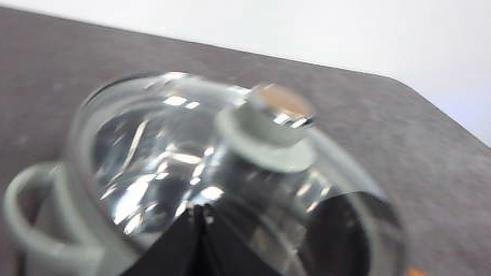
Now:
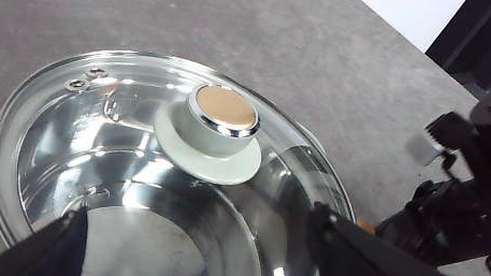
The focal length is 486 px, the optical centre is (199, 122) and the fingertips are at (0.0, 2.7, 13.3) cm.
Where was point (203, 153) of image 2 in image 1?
[262, 144]
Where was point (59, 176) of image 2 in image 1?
[124, 189]
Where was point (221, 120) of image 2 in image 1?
[281, 109]
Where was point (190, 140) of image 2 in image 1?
[252, 131]
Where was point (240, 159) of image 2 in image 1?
[293, 153]
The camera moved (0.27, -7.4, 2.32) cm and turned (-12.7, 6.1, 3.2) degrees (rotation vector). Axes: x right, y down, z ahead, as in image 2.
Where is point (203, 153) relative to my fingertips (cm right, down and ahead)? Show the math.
Match in image 1: (262, 144)
Lens distortion: small
With the camera's turn undone = (262, 144) rotated by (12.7, -6.1, -3.2) degrees = (208, 33)
Parallax in y = 33 − 153 = -120 px
Pixels from centre = 33 − 122 = -89 px
Depth = (focal length × move down − pixels from centre × move ahead) / parallax = (486 × (-7.4) − (-89) × 2.32) / (-120) = (-3596.4 − (-206.48)) / (-120) = -3389.92 / (-120) = 28.2 cm
Right of the camera = (x − centre x) × depth / focal length = (203 − 199) × 28.2 / 486 = 0.2 cm
Down from the camera = (y − centre y) × depth / focal length = (153 − 122) × 28.2 / 486 = 1.8 cm
From the fingertips = (right, down, depth) − fingertips = (0.2, 1.8, 28.2) − (0.0, 2.7, 13.3) = (0.2, -0.9, 14.9) cm
Is that point where the fingertips would close? no
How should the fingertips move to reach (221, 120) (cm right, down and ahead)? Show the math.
Match in image 1: (281, 109)
Lens distortion: small
With the camera's turn undone = (281, 109) rotated by (12.7, -6.1, -3.2) degrees = (226, -4)
Parallax in y = -4 − 120 = -124 px
Pixels from centre = -4 − 122 = -126 px
Depth = (focal length × move down − pixels from centre × move ahead) / parallax = (486 × (-7.4) − (-126) × 2.32) / (-124) = (-3596.4 − (-292.32)) / (-124) = -3304.08 / (-124) = 26.6 cm
Right of the camera = (x − centre x) × depth / focal length = (221 − 199) × 26.6 / 486 = 1.2 cm
Down from the camera = (y − centre y) × depth / focal length = (120 − 122) × 26.6 / 486 = -0.1 cm
From the fingertips = (right, down, depth) − fingertips = (1.2, -0.1, 26.6) − (0.0, 2.7, 13.3) = (1.2, -2.8, 13.3) cm
Is that point where the fingertips would close? no
